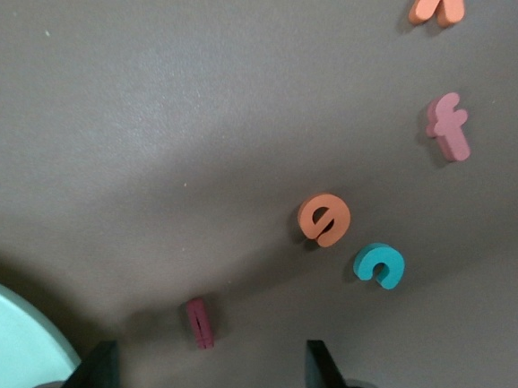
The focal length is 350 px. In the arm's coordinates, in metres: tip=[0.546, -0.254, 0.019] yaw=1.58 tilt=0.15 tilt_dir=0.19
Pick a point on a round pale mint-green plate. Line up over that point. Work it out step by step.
Round pale mint-green plate: pixel (4, 349)
Where the gripper would land: (213, 325)
Offset right in the picture ≈ -0.109 m
Offset up in the picture ≈ -0.007 m
Picture right, in the arm's axes = (cos(yaw), sin(yaw)) = (cos(1.58), sin(1.58)) = (-0.009, 1.000)
Picture up, in the arm's axes = (-sin(yaw), cos(yaw)) = (-1.000, -0.009)
Move = offset right × picture right + offset up × picture up = -0.109 × (-0.009, 1.000) + (-0.007) × (-1.000, -0.009) = (0.008, -0.109) m
Goal = tip + move = (0.546, -0.254) + (0.008, -0.109) = (0.554, -0.363) m
Length of the move = √(0.008² + (-0.109)²) = 0.109 m
Already lined up (within 0.02 m)? 0.109 ≥ 0.02, so no
